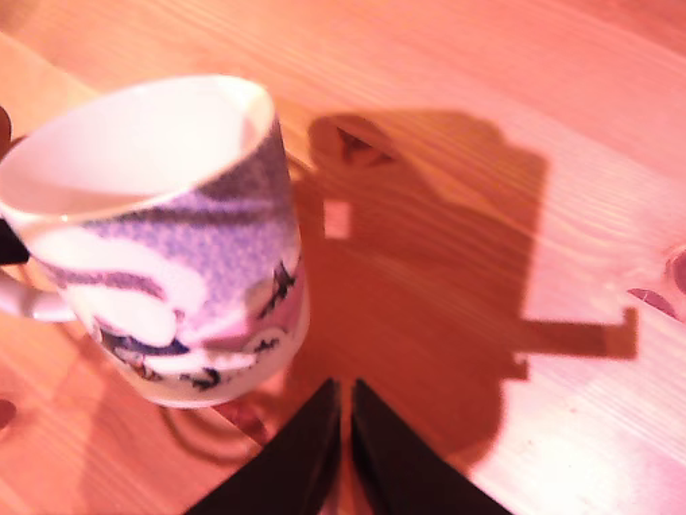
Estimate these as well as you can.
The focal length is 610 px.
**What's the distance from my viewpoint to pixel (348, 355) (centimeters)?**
Pixel (348, 355) is at a depth of 27.0 centimeters.

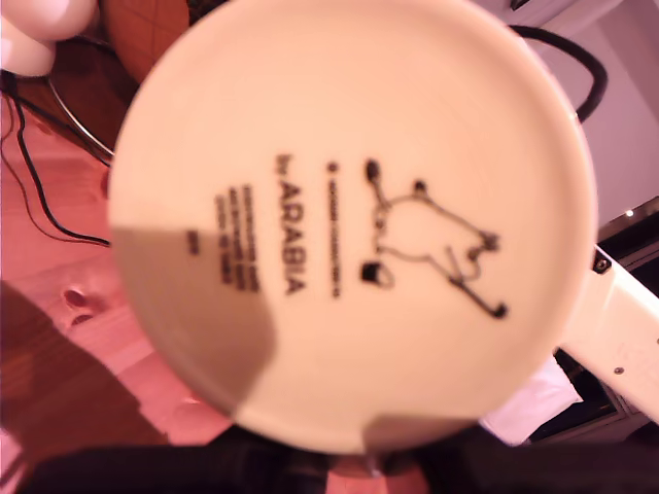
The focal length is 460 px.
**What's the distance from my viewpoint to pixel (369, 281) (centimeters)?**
Pixel (369, 281) is at a depth of 7.7 centimeters.

